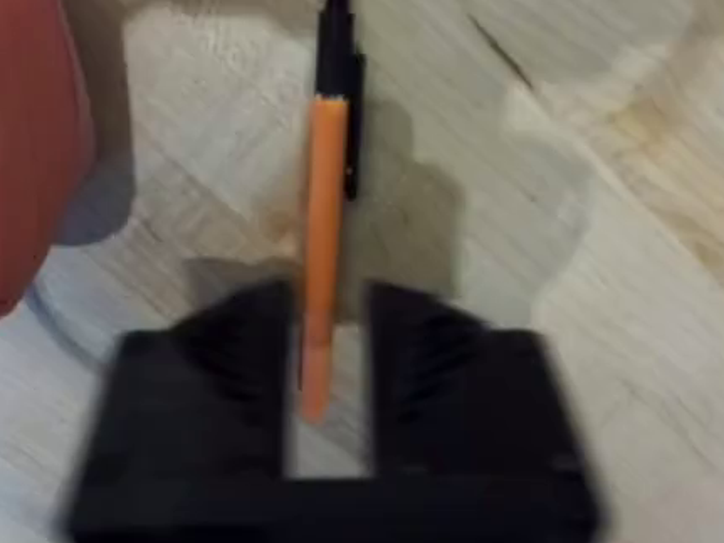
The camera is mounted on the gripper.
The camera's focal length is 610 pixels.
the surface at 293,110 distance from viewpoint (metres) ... 0.182
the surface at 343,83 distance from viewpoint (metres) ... 0.173
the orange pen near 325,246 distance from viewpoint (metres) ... 0.192
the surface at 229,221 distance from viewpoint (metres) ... 0.195
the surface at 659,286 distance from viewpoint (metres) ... 0.213
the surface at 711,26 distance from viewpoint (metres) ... 0.180
